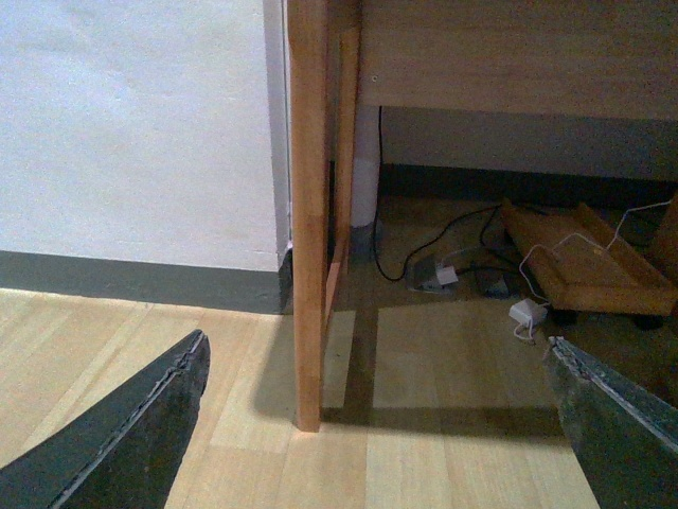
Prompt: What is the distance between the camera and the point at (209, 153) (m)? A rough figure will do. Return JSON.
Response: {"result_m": 0.72}

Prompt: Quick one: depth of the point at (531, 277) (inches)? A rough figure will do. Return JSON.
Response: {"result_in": 43}

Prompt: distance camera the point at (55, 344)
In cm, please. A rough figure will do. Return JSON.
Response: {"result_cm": 82}

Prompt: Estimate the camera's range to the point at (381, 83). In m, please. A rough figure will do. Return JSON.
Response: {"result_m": 0.70}

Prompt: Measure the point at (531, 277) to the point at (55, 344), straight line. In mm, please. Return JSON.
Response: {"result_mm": 1090}

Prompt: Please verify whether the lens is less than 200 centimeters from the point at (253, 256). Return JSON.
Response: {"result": true}

